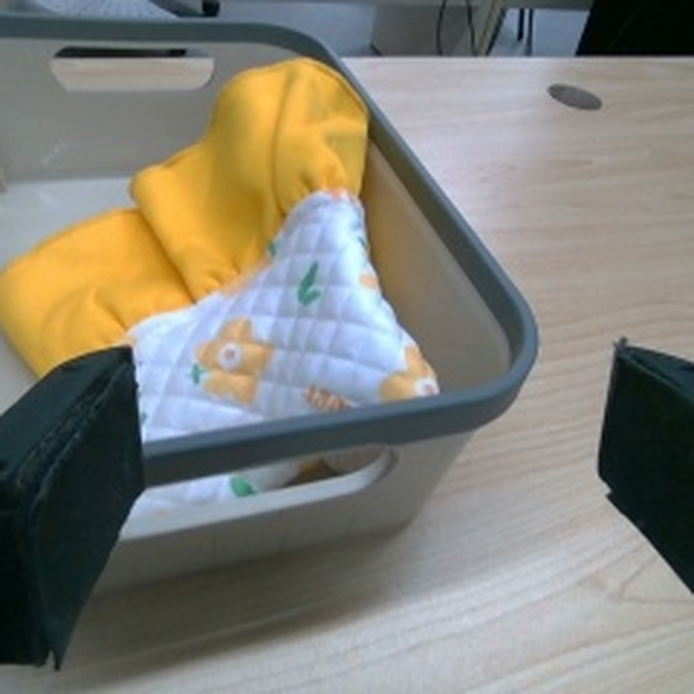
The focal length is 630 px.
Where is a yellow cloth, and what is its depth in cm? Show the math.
Location: (128, 267)
Opposite edges: (9, 339), (353, 94)
Size in pixels = √((353 - 9)² + (339 - 94)²) = 422 px
Actual size ≈ 17.3 cm
Distance = focal length · actual size / size in pixels = 630 · 17.3 / 422 = 25.8 cm
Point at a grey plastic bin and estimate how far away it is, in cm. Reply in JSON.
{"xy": [18, 125], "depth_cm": 32.8}
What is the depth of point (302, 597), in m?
0.213
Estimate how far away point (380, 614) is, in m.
0.213
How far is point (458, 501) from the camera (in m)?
0.248
